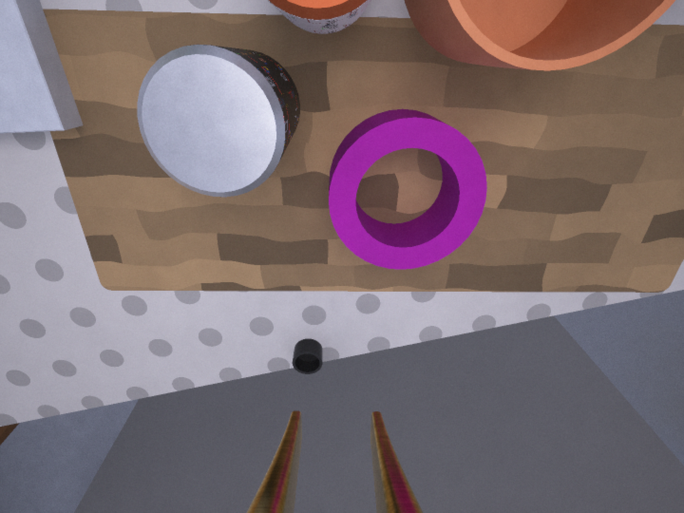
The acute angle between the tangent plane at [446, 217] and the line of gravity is 0°.
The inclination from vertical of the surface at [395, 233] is 0°.
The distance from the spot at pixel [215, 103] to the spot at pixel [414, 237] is 18.0 cm.
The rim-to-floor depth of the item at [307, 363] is 1.5 cm.
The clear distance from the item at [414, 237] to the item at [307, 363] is 12.8 cm.
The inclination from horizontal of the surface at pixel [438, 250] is 0°.
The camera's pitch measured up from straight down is 28°.
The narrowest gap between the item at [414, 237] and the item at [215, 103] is 3.6 cm.
